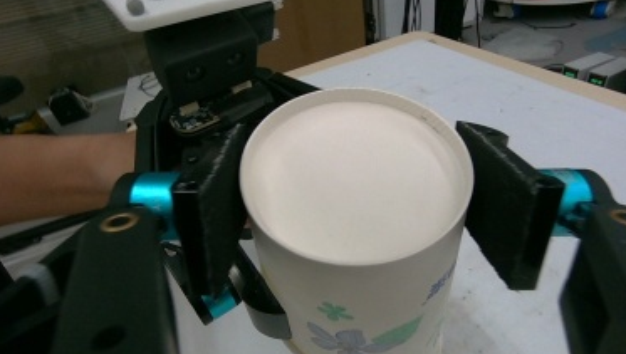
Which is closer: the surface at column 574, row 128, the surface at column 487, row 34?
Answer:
surface at column 574, row 128
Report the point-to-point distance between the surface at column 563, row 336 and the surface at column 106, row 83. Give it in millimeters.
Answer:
2362
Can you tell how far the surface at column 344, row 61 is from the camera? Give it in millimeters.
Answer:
642
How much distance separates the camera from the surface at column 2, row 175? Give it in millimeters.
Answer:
277
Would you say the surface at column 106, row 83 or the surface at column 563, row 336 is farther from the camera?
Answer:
surface at column 106, row 83
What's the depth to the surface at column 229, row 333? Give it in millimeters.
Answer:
260
